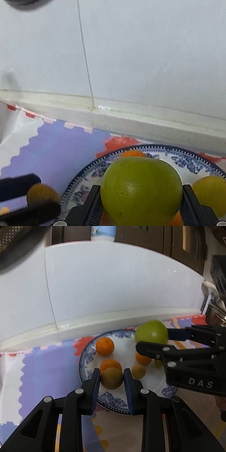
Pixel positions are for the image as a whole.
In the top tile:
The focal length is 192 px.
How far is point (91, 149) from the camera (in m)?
0.29
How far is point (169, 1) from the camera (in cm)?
17.0
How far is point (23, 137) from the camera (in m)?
0.33
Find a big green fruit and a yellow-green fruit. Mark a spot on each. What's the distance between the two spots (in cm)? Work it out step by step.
Big green fruit: pixel (141, 195), depth: about 9.0 cm
Yellow-green fruit: pixel (211, 197), depth: about 17.5 cm
Offset in the image plane: about 7.7 cm
Depth offset = 17.5 - 9.0 = 8.5 cm
Straight-line distance = sqrt(offset in the image plane^2 + depth offset^2) = sqrt(7.7^2 + 8.5^2) = 11.5 cm
